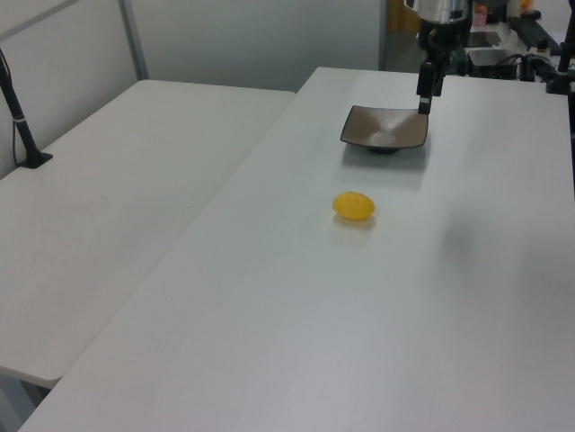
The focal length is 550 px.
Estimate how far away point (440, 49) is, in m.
0.981
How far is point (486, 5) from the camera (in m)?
0.846
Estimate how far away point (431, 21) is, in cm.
96.6
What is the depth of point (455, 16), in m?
0.941
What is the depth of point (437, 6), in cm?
93.6
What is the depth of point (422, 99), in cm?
102.3
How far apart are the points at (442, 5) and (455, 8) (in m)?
0.022
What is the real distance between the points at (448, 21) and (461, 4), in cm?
3.2
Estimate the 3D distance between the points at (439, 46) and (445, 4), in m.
0.074
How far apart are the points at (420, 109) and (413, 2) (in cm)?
19.2
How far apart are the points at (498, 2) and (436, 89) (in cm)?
28.5
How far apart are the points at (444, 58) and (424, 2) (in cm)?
12.4
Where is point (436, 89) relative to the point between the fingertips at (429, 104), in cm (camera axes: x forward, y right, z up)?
2.3, 1.9, 3.5
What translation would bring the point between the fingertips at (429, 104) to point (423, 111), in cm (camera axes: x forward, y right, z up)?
-4.7, -2.4, -2.1
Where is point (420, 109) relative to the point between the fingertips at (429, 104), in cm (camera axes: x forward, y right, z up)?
-4.6, -3.1, -1.8
